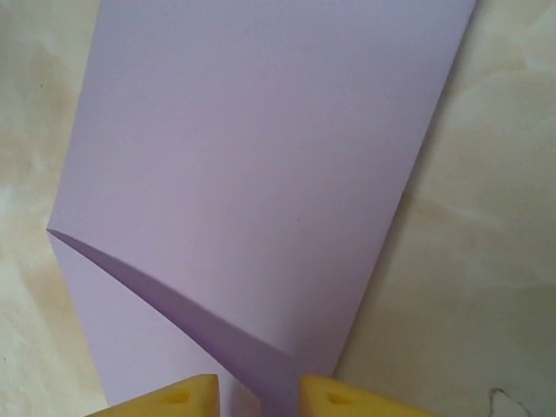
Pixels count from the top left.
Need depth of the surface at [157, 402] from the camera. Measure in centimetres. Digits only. 7.4
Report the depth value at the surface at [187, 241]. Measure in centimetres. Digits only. 11.5
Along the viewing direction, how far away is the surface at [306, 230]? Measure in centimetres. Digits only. 10.2
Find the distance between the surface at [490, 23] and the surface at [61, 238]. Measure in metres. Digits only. 0.127
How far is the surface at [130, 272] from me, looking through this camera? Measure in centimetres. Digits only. 12.4
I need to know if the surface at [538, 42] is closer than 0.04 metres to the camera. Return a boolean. false
